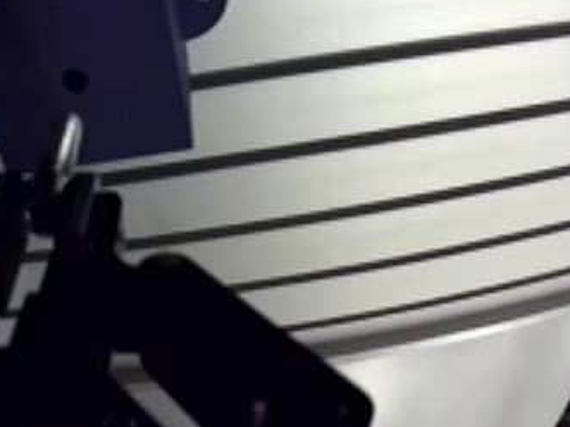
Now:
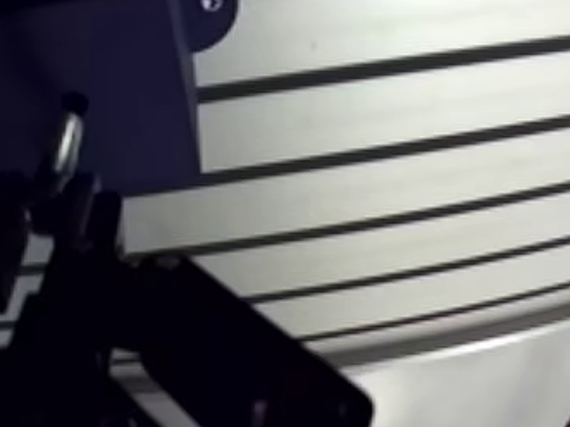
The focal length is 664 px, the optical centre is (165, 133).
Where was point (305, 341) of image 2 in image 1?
[299, 329]
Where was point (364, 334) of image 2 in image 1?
[356, 322]
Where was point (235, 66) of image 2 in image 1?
[225, 54]
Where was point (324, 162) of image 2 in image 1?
[314, 149]
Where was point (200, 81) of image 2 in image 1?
[193, 68]
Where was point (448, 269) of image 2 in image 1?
[437, 256]
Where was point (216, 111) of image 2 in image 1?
[208, 97]
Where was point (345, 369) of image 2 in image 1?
[338, 356]
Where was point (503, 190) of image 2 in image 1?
[489, 176]
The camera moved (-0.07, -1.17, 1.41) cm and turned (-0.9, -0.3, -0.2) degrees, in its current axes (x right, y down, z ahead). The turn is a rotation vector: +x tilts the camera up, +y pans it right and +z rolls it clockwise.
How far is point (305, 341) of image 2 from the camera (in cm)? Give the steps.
Match in image 1: (299, 329)
Lens distortion: too large to triangulate
Depth by eye ≈ 42.0 cm
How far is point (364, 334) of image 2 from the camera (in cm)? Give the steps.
Match in image 1: (356, 322)
Lens distortion: too large to triangulate
Depth by eye ≈ 41.5 cm
